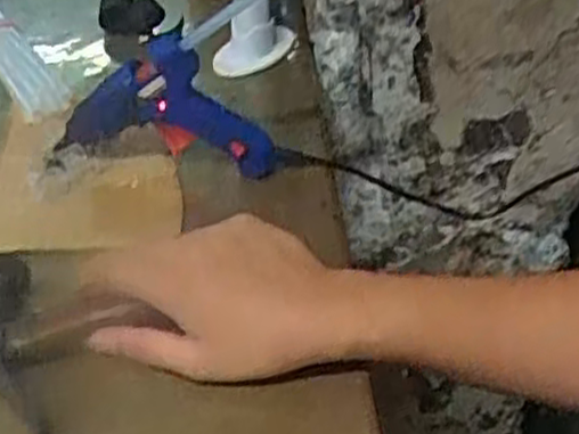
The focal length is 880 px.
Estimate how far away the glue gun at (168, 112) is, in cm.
54.8
